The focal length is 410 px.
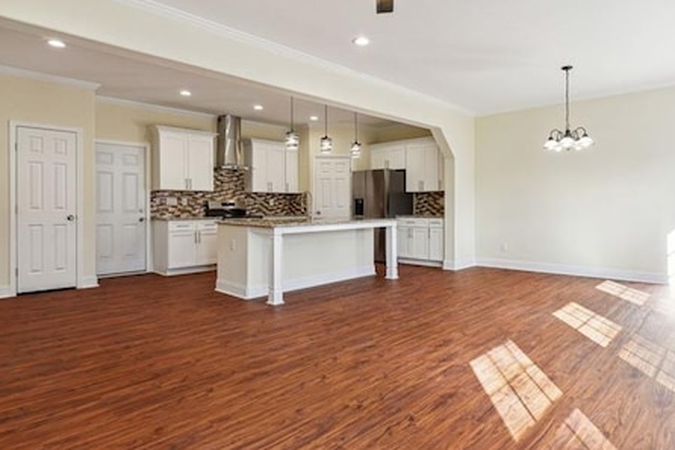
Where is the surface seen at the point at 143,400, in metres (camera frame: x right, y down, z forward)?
(-1.15, 1.05, 2.60)

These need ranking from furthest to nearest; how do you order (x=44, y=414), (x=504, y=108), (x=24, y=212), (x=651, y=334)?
(x=504, y=108) → (x=24, y=212) → (x=651, y=334) → (x=44, y=414)

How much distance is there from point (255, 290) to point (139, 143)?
3688 millimetres

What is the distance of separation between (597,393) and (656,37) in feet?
11.7

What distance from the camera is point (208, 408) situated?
247cm

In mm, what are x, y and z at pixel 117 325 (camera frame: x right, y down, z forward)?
(-2115, 970, 4244)

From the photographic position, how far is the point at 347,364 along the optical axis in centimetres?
303

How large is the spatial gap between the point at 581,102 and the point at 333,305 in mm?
4937

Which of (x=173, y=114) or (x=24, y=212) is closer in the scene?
(x=24, y=212)

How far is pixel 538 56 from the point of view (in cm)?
440

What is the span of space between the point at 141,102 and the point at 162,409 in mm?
5967

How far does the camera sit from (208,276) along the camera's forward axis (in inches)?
278

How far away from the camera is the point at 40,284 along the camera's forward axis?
5813mm

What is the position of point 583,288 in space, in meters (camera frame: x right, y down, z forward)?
(3.34, 0.86, 5.30)

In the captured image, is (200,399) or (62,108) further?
(62,108)

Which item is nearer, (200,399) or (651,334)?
(200,399)

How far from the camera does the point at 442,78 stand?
5285mm

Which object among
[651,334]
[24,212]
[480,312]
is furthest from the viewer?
[24,212]

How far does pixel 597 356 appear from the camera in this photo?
9.75ft

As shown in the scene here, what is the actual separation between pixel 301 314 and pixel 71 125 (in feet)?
14.1

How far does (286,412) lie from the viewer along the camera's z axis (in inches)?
93.6

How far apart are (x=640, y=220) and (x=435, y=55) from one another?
12.9ft

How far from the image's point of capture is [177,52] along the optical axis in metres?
3.63
